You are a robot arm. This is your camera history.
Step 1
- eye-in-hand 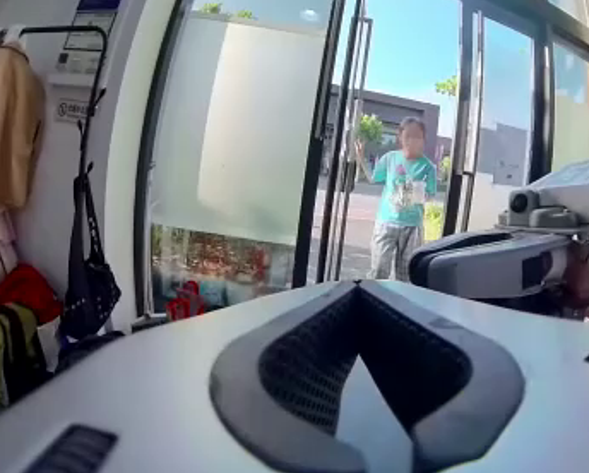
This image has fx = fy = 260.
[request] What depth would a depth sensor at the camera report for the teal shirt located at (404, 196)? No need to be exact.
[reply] Around 1.4m.
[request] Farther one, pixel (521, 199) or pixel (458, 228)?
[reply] Pixel (458, 228).
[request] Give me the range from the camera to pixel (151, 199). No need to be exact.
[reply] Around 1.5m.
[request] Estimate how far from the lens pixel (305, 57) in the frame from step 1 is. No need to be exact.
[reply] Around 1.2m.
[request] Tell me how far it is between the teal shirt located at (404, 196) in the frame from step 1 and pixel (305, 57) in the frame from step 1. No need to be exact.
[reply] Around 1.0m.
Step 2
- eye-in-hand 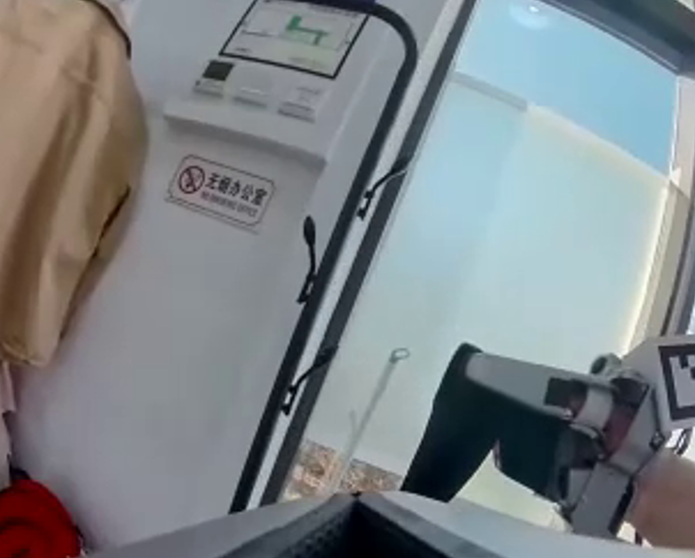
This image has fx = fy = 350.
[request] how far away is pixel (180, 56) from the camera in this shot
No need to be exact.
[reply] Around 0.8m.
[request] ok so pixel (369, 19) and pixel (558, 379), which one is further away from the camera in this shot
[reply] Pixel (369, 19).
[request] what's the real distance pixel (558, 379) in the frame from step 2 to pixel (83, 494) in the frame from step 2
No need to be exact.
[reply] Around 1.1m.
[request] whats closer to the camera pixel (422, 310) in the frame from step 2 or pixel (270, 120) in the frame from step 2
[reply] Pixel (270, 120) in the frame from step 2.
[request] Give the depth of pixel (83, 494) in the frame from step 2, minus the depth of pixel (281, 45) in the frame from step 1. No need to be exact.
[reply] -0.5m.
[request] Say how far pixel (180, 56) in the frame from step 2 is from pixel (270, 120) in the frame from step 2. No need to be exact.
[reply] Around 0.3m.
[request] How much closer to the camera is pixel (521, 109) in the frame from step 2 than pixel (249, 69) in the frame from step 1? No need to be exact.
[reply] 0.2m.
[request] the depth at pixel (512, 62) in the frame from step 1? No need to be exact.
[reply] Around 1.1m.
